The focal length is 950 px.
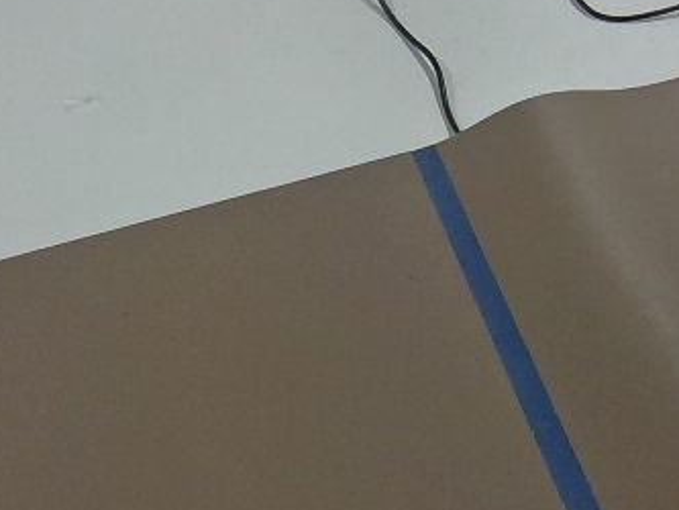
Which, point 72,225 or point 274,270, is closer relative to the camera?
point 274,270

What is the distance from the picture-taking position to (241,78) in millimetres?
576

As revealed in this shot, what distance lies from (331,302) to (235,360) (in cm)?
4.0

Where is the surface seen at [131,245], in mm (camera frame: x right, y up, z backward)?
(-81, 4, -373)

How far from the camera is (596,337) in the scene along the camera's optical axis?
1.073ft

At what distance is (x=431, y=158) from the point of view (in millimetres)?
382

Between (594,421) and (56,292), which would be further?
(56,292)

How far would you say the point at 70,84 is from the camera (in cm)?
58.7

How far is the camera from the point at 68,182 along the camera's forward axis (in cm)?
53.7

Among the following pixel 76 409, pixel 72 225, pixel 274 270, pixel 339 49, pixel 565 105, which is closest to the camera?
pixel 76 409

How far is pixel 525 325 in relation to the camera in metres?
0.333

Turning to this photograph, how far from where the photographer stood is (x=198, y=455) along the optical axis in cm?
31.8

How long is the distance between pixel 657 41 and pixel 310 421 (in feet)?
1.186

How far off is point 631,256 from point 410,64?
0.854 ft

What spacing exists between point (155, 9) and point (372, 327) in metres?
0.362

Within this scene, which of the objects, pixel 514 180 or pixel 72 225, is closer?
pixel 514 180

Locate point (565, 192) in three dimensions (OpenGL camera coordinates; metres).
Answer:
(0.087, 0.024, -0.364)

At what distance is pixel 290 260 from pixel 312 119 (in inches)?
8.04

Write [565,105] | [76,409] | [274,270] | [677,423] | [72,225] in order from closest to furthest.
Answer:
[677,423] → [76,409] → [274,270] → [565,105] → [72,225]

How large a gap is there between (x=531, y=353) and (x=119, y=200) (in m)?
0.280

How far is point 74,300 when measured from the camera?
14.21 inches

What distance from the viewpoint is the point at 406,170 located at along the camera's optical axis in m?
0.381

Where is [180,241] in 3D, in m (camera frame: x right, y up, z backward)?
(-0.062, 0.005, -0.372)
